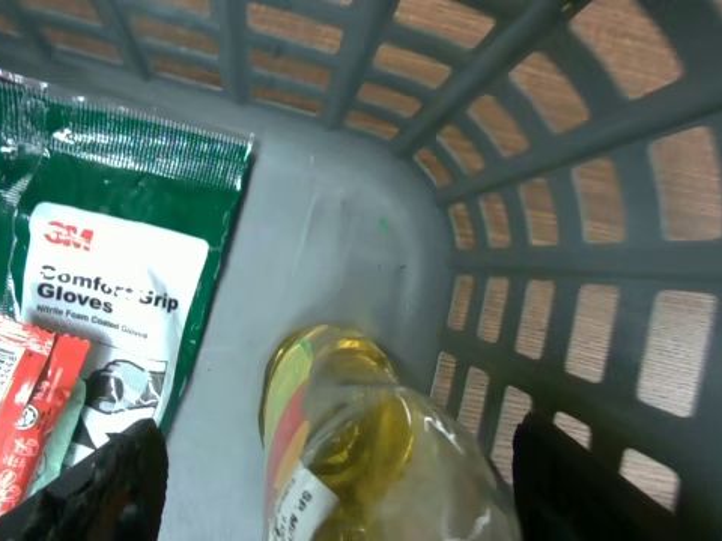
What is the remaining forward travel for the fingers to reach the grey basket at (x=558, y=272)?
Around 5.0 centimeters forward.

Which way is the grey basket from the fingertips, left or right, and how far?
Looks like 6.1 centimeters to the right.

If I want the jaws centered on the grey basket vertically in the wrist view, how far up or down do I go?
Offset is 1.3 centimeters up.

